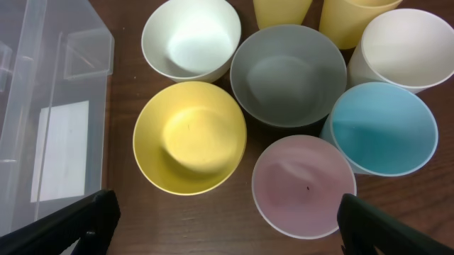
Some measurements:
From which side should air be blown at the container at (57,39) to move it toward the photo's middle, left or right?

left

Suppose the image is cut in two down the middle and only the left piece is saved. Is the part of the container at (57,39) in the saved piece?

yes

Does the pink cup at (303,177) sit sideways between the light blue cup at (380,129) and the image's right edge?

no

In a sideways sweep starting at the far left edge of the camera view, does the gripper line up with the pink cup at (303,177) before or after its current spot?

after

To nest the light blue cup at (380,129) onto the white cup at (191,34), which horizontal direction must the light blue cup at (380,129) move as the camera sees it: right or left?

left

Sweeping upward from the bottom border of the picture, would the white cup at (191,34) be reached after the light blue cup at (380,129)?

yes

